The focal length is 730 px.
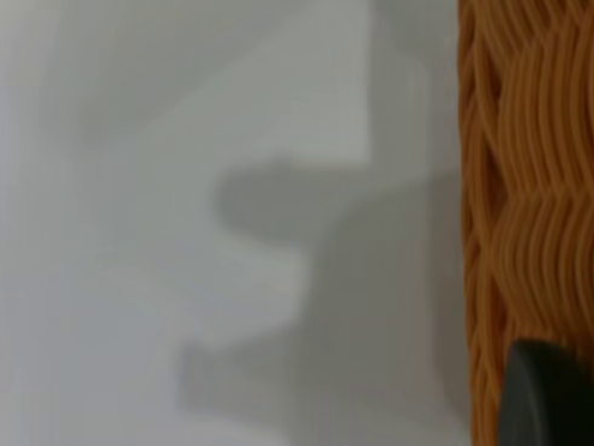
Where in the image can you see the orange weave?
[579, 173]

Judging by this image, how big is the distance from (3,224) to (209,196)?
0.273 feet

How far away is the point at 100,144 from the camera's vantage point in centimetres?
29.0

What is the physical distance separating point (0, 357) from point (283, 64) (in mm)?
160

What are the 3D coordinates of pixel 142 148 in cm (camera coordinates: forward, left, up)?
(28.8, 6.1, 2.9)

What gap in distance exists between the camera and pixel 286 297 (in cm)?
28.4

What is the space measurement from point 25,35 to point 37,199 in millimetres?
65

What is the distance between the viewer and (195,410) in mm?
287

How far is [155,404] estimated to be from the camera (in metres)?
0.288

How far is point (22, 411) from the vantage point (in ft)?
0.954

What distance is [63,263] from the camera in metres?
0.291

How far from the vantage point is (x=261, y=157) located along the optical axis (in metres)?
0.283

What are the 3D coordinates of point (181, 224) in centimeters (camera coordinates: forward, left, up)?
(28.6, 4.5, -0.1)

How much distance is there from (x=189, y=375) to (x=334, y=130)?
0.111m

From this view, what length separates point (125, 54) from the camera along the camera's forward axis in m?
0.287
